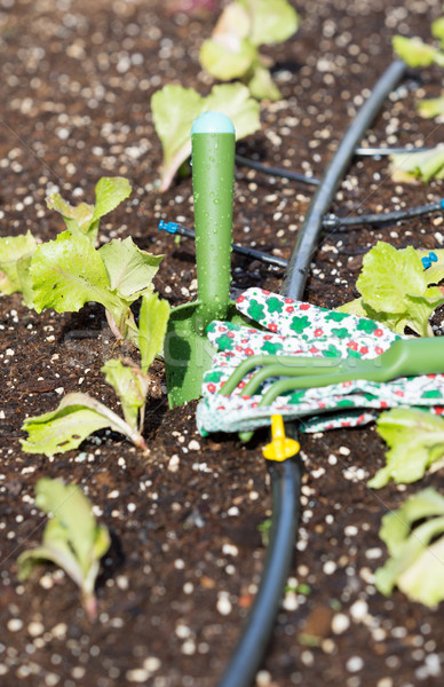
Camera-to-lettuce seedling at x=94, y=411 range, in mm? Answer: 744 mm
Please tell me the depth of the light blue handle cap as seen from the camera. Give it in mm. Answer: 739 mm
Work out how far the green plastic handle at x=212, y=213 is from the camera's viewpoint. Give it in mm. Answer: 755 mm
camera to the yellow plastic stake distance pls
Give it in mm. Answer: 712 mm
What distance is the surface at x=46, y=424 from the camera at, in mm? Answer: 746 mm
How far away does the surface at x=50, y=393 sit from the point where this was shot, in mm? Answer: 814 mm
